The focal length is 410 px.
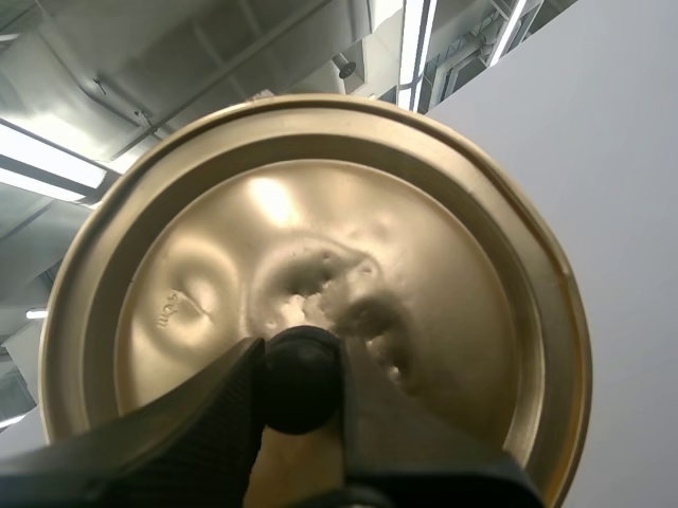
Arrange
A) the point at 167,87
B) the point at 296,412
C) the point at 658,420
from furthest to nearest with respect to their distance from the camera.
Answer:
the point at 167,87 > the point at 658,420 > the point at 296,412

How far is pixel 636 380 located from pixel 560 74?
10.92 inches

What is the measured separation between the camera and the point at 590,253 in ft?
1.154

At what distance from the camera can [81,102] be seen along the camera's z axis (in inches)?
60.85

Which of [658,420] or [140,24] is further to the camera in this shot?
[140,24]

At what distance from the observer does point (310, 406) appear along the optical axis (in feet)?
0.379

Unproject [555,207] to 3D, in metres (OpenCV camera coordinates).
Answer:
(0.184, -0.038, 0.359)

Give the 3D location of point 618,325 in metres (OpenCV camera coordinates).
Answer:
(0.228, 0.062, 0.342)

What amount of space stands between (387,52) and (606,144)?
2362 millimetres

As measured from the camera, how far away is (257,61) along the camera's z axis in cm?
176.9

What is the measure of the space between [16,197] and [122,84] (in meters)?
0.913

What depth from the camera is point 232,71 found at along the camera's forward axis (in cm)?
174.7

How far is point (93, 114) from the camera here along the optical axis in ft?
5.310

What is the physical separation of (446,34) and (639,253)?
2.686 meters

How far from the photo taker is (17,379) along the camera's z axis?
112.99 inches

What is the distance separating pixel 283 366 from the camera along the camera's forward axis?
0.382 feet

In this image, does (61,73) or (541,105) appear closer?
(541,105)
